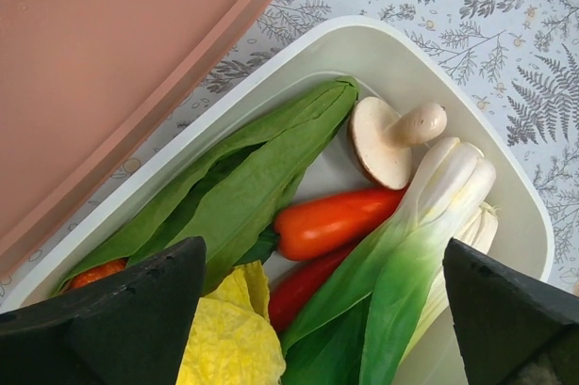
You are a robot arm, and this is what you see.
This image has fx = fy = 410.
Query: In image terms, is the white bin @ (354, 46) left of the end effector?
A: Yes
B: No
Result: B
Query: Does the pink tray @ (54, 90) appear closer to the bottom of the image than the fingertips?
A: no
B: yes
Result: A
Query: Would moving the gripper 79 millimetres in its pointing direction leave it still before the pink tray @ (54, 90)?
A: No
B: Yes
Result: B
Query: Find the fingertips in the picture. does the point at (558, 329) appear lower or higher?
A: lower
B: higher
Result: A
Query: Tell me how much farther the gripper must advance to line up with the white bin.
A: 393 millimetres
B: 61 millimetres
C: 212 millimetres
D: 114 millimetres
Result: C
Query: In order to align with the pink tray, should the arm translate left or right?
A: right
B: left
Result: B
